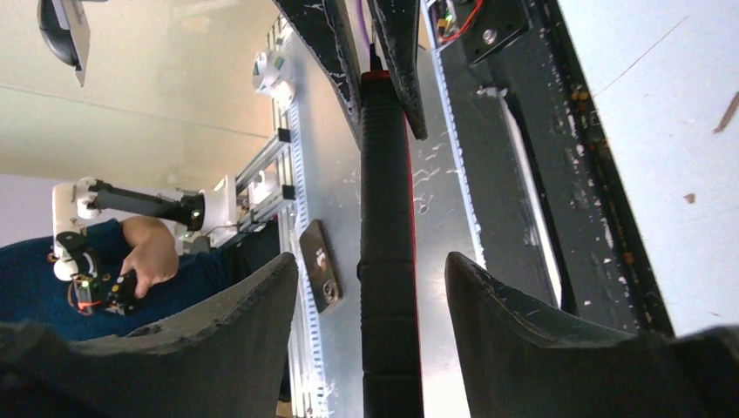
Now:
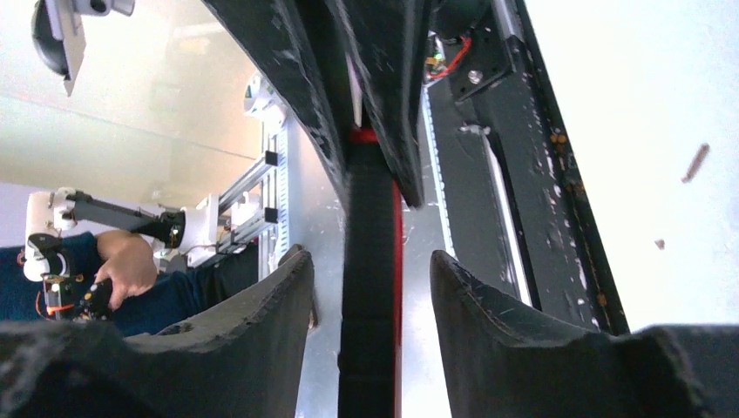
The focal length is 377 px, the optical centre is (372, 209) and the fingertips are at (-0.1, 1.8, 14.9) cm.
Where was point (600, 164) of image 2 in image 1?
[625, 119]
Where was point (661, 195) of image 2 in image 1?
[691, 148]
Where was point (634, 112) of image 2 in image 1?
[661, 62]
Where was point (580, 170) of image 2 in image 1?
[603, 126]
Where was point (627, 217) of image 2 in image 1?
[655, 172]
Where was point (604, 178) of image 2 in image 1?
[629, 134]
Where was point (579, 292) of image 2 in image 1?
[605, 251]
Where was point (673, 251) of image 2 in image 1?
[704, 204]
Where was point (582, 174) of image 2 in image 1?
[605, 131]
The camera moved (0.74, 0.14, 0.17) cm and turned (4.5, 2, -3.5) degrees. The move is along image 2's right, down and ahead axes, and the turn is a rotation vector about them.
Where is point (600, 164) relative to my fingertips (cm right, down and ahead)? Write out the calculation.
Match in image 1: (625, 119)
Lens distortion: small
With the camera's turn undone = (625, 119) rotated by (-4.5, -2, 3.5) degrees = (607, 166)
Disparity in x = 607 - 600 = 7 px, too small to triangulate
Depth by eye ≈ 30.5 cm
Right of the camera ≈ 18.7 cm
Down from the camera ≈ -3.7 cm
Offset = (right, down, depth) - fingertips = (18.7, -3.7, 30.5) - (-0.1, 1.8, 14.9) = (18.8, -5.5, 15.6) cm
Between the fingers? no
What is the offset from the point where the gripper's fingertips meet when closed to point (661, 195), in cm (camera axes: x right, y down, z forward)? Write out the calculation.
Match in image 1: (691, 148)
Lens distortion: small
With the camera's turn undone = (691, 148) rotated by (-4.5, -2, 3.5) degrees = (669, 198)
Disparity in x = 669 - 661 = 8 px, too small to triangulate
Depth by eye ≈ 27.1 cm
Right of the camera ≈ 21.1 cm
Down from the camera ≈ -1.0 cm
Offset = (right, down, depth) - fingertips = (21.1, -1.0, 27.1) - (-0.1, 1.8, 14.9) = (21.2, -2.8, 12.2) cm
Between the fingers? no
